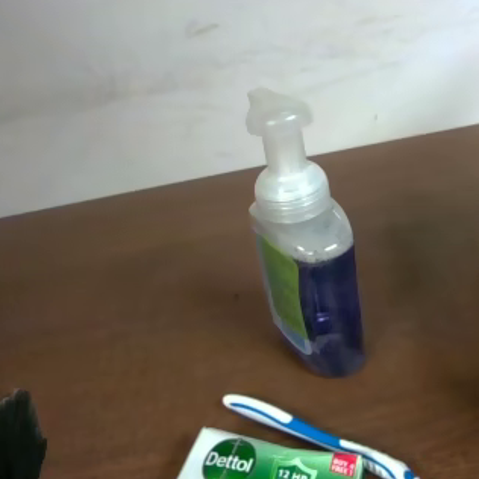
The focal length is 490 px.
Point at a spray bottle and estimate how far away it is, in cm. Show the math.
Position in the image: (305, 240)
Edge pixels: (256, 241), (348, 222)
Apparent size = √((348 − 256)² + (241 − 222)²) = 94 px
True size ≈ 5.3 cm
Distance from the camera = focal length × true size ÷ apparent size = 490 × 5.3 ÷ 94 = 27.6 cm
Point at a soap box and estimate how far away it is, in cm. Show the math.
Position in the image: (244, 475)
Edge pixels: (182, 469), (363, 469)
Apparent size = 363 − 182 = 181 px
True size ≈ 8.8 cm
Distance from the camera = focal length × true size ÷ apparent size = 490 × 8.8 ÷ 181 = 23.8 cm
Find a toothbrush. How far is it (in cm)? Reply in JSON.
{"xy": [247, 406], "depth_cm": 29.6}
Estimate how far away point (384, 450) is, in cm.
26.9
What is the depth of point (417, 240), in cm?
43.2
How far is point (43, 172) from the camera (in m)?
0.61
